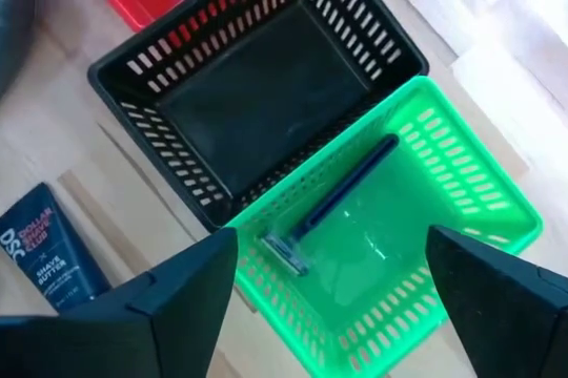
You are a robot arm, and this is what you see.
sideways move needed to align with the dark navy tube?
18.2 centimeters to the left.
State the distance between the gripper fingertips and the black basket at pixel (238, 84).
17.1 centimeters.
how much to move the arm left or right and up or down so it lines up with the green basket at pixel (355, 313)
2.2 centimeters to the right, 10.7 centimeters down.
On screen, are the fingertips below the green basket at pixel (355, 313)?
No.
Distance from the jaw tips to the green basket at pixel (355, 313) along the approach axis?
9.6 centimeters.
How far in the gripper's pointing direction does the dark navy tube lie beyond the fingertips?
9.5 centimeters.
